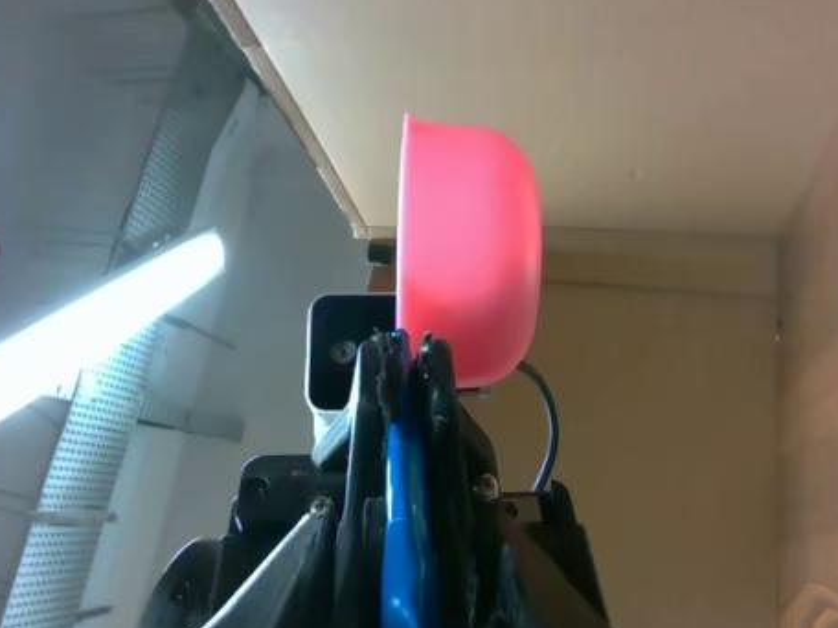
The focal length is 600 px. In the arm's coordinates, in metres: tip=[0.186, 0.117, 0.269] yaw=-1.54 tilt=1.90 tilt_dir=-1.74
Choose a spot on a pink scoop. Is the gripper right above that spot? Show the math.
Pink scoop: pixel (469, 239)
Spot straight below the gripper: right of the picture
Error right in the picture ≈ 0.051 m (as if seen from straight overhead; perspective puts the point's pixel left of the landing spot)
Error up in the picture ≈ -0.043 m
Picture right, in the arm's axes = (cos(yaw), sin(yaw)) = (cos(-1.54), sin(-1.54)) = (0.031, -1.000)
Picture up, in the arm's axes = (-sin(yaw), cos(yaw)) = (1.000, 0.031)
Move = error right × picture right + error up × picture up = 0.051 × (0.031, -1.000) + (-0.043) × (1.000, 0.031) = (-0.041, -0.052) m
Goal = tip + move = (0.186, 0.117) + (-0.041, -0.052) = (0.145, 0.065) m
Length of the move = √((-0.041)² + (-0.052)²) = 0.066 m
Lined up (within 0.02 m)? 0.066 ≥ 0.02, so no
